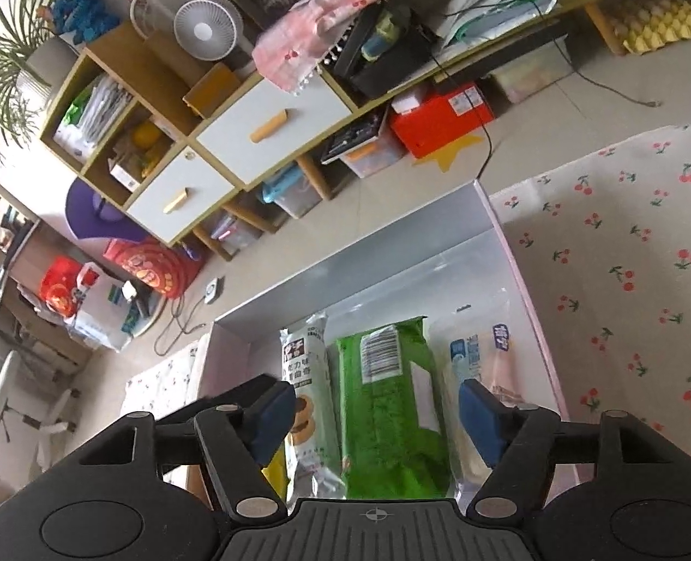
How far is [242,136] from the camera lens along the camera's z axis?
3.133 feet

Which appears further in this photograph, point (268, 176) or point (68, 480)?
point (268, 176)

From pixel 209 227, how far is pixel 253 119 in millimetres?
470

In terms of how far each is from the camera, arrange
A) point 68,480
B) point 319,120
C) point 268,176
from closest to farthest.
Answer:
point 68,480 → point 319,120 → point 268,176

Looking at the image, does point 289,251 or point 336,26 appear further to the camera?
point 289,251

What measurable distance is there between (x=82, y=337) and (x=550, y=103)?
2.168 meters

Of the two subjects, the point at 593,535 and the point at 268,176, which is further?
the point at 268,176

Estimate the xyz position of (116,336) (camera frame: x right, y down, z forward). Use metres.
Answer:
(-1.057, 0.249, 1.652)

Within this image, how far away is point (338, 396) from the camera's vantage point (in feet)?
0.832

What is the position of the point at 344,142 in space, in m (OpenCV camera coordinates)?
(-0.005, -0.341, 0.973)

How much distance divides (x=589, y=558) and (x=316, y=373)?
0.230 m

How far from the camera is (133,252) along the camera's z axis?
4.439ft

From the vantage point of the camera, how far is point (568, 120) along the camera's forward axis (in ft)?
2.351

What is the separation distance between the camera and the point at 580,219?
22.8cm

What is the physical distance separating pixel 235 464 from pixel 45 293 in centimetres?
191.8

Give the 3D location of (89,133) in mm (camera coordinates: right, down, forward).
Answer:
(-726, -413, 931)

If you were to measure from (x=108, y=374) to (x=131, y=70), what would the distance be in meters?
1.431

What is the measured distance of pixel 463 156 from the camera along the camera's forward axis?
0.867 metres

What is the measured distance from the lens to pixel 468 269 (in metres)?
0.265

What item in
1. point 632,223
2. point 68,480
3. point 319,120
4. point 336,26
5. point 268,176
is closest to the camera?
point 68,480

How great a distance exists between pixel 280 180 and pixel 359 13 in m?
0.528

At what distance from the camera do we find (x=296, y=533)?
0.166ft

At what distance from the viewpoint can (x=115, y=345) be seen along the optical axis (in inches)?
66.19
